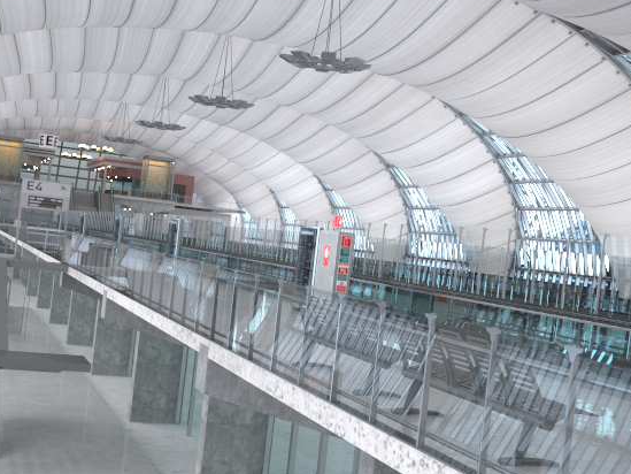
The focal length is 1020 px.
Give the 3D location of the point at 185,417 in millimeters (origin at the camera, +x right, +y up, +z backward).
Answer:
(-4287, -5937, -33554)

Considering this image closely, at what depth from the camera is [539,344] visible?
6.54 m

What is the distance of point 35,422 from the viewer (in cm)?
3168

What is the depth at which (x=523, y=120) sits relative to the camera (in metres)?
55.5

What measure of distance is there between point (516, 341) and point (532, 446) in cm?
71

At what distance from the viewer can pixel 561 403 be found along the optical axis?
20.5ft

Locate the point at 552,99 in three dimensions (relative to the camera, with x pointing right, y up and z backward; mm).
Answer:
(12300, 7135, -53194)

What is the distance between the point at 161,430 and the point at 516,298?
17756mm

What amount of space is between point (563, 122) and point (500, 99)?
356cm

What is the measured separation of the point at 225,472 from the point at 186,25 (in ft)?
102

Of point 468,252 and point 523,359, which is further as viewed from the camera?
point 468,252

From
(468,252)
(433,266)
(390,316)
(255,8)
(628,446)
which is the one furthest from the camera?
(255,8)

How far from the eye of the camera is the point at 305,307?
10779 millimetres

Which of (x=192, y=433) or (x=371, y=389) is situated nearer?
(x=371, y=389)

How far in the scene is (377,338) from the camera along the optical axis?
8931 mm

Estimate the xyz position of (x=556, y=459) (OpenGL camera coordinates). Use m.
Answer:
(1.47, -1.35, -6.22)

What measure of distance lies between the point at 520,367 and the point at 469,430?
78 cm

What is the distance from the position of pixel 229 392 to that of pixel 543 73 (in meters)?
40.6

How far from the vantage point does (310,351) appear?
10465mm

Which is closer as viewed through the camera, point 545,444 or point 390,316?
point 545,444

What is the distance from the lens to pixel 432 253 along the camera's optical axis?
72.3ft

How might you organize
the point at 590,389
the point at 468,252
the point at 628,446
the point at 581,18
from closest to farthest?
the point at 628,446 → the point at 590,389 → the point at 468,252 → the point at 581,18

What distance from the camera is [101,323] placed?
143 ft
